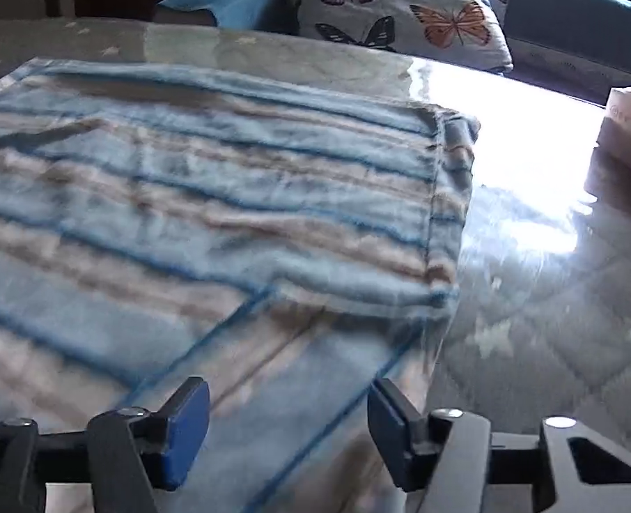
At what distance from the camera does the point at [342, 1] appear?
Around 54.0in
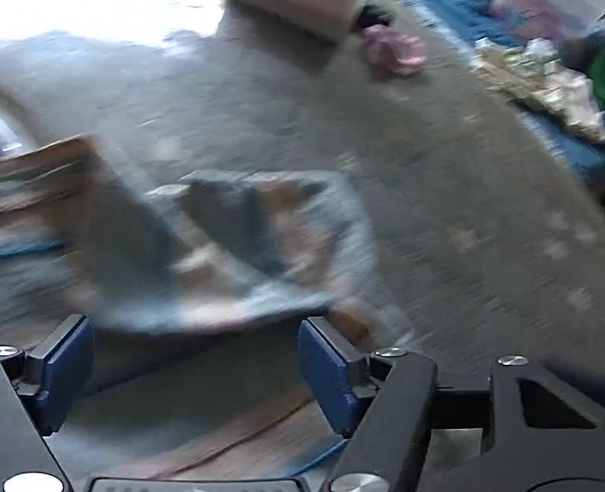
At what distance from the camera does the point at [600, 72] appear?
Around 63.5in
